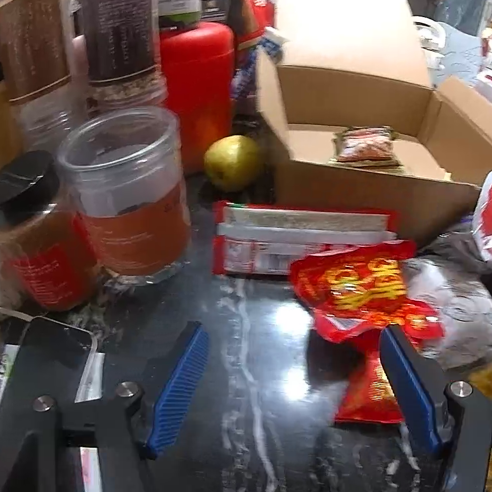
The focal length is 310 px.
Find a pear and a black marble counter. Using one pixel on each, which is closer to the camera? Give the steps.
Pear: pixel (232, 162), depth: about 26.6 cm
Black marble counter: pixel (252, 409), depth: about 17.0 cm
Compare the depths: 17.0 < 26.6
Closer: black marble counter
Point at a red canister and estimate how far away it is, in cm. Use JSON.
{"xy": [197, 76], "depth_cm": 23.6}
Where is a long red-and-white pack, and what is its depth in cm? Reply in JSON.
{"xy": [302, 237], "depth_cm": 22.1}
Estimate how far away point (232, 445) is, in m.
0.153
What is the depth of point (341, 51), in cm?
35.9
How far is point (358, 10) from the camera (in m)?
0.371
